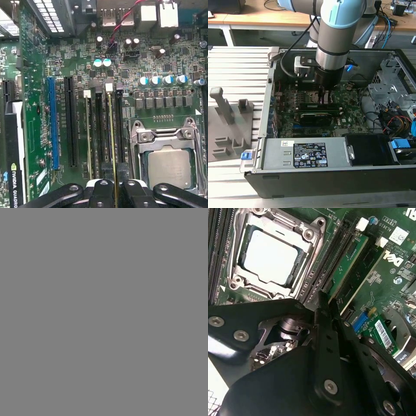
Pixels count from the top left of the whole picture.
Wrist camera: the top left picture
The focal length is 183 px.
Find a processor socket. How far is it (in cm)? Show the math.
Pixel: (168, 167)
Endpoints: (147, 167), (190, 166)
Size in the image = √((190 - 147)² + (167 - 166)²) = 43 px
True size ≈ 4.4 cm
Depth = focal length × true size / size in the image = 183 × 4.4 / 43 = 18.7 cm
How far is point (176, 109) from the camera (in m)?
0.193
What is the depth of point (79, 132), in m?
0.188
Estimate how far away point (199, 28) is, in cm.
19.6
